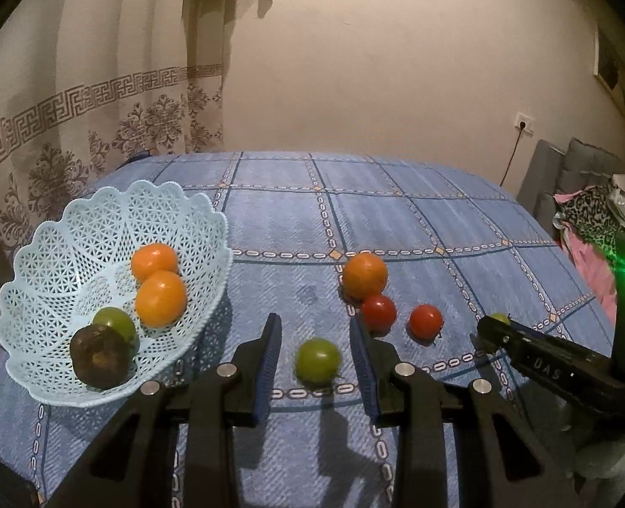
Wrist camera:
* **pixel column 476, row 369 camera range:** 17 centimetres
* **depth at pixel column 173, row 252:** 19 centimetres
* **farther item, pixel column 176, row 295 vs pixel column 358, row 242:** Pixel column 358, row 242
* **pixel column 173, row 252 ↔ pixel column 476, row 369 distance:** 27 centimetres
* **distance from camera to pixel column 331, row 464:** 12 centimetres
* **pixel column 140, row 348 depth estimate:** 15 centimetres
